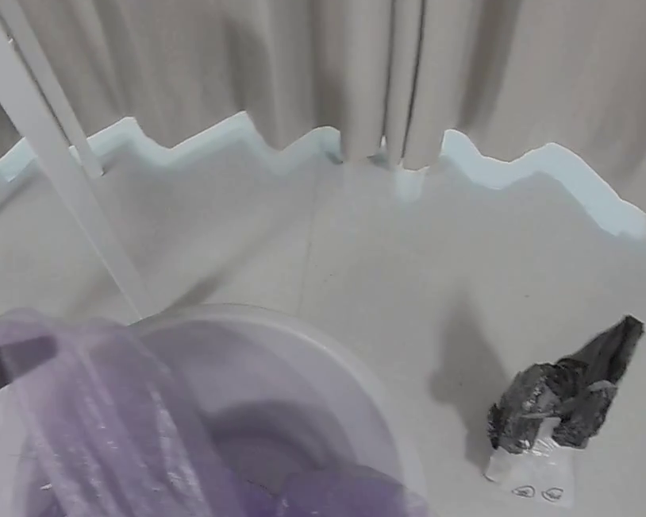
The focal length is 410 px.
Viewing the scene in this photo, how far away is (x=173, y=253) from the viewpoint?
576 millimetres

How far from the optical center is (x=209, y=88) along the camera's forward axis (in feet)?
2.224

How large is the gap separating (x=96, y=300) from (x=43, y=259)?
0.151 metres

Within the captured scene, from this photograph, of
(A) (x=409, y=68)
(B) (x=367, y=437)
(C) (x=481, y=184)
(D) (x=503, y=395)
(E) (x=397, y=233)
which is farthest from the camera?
(C) (x=481, y=184)

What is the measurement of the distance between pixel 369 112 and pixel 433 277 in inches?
9.57

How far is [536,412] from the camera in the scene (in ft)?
1.155

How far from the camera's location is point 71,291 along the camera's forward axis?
530 millimetres

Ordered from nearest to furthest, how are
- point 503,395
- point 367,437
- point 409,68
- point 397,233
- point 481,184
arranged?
point 367,437
point 503,395
point 409,68
point 397,233
point 481,184

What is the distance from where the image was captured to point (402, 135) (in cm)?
62.0

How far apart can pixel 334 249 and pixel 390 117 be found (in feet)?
0.674

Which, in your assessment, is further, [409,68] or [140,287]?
[409,68]

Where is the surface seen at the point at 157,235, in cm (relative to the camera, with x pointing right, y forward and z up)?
(-24.4, 59.9, 4.3)

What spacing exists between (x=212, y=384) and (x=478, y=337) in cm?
36.0

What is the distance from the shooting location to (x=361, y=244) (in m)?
0.598

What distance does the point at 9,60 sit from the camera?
215mm

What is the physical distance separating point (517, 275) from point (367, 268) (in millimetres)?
211

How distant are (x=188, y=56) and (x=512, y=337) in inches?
23.61

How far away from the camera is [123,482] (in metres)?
0.158

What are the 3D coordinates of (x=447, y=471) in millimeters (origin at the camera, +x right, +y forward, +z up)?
(146, 411, -214)

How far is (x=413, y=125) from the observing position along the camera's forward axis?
0.604 meters

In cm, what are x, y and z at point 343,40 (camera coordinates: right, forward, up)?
(3.9, 55.6, 28.7)

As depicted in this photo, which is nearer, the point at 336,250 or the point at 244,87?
the point at 336,250

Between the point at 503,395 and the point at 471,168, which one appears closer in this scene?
the point at 503,395
